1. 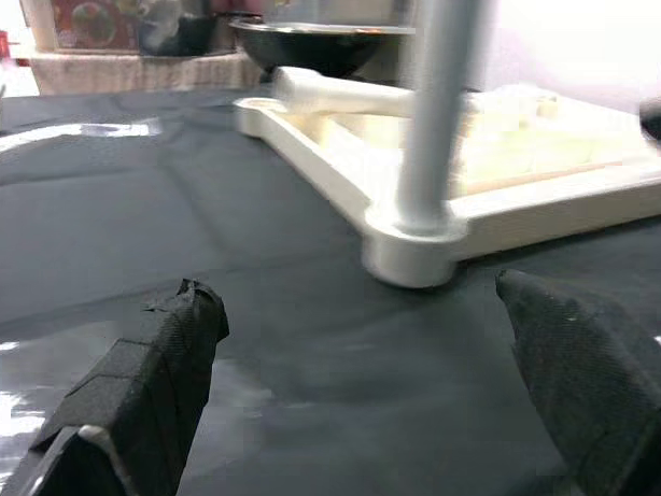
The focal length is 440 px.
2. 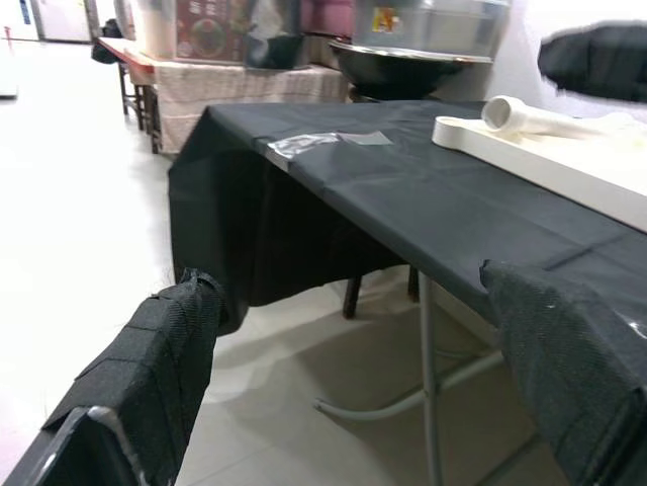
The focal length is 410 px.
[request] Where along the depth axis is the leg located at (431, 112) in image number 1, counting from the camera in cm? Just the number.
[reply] 22.2
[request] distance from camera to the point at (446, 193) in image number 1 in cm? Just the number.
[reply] 24.7
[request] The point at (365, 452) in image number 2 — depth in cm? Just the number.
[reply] 84.7
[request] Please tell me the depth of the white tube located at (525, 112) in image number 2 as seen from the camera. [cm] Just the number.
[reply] 53.3
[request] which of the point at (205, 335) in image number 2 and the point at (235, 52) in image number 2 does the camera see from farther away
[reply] point at (235, 52) in image number 2
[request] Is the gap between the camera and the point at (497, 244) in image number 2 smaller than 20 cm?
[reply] No
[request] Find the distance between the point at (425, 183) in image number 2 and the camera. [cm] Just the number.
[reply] 44.7
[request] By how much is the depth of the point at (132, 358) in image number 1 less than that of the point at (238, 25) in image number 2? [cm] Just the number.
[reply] 96.5
